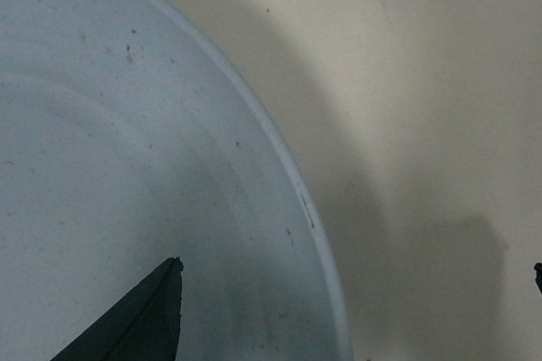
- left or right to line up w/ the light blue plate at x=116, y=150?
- left
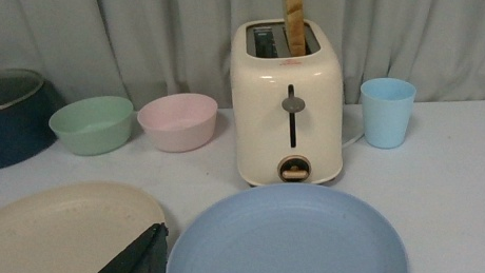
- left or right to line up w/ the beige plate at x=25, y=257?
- left
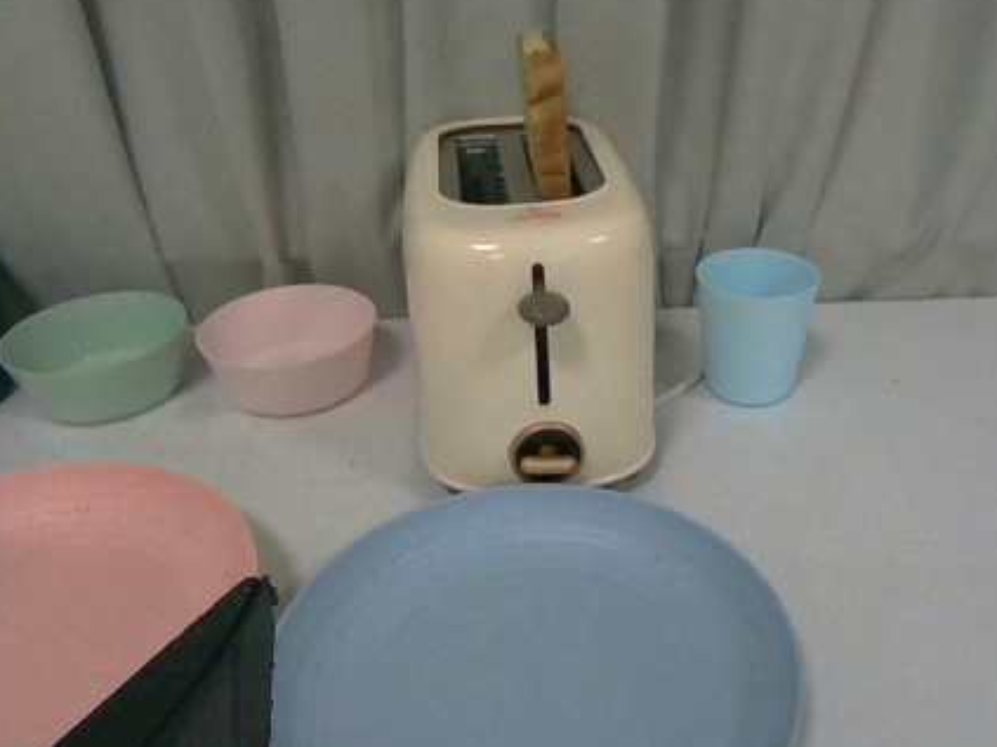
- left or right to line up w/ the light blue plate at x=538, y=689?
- left
